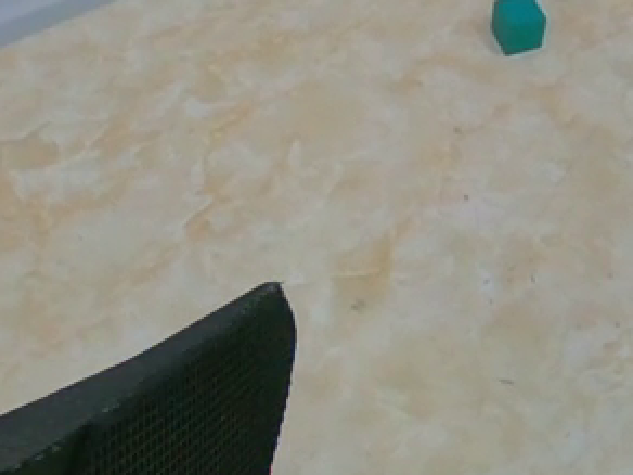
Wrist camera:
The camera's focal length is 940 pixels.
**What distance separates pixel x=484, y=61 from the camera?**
About 56.9 centimetres from the camera.

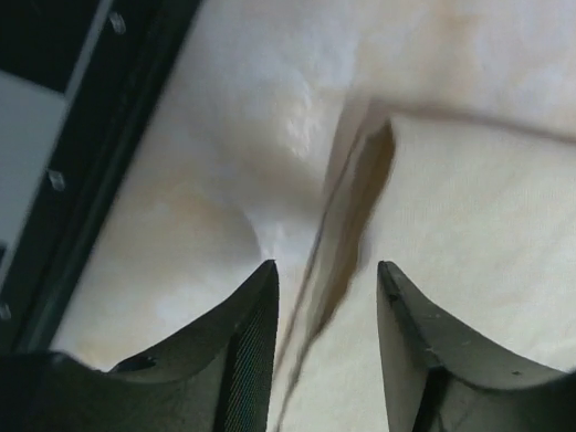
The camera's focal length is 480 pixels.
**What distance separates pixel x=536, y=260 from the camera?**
About 20.9 centimetres from the camera.

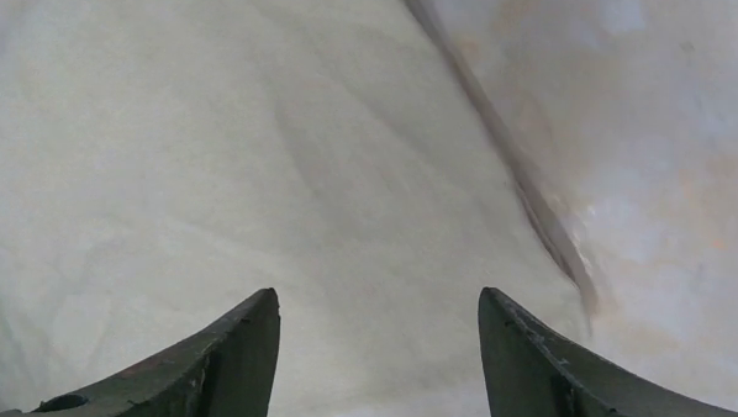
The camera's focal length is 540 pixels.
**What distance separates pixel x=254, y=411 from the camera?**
About 11.6 centimetres from the camera.

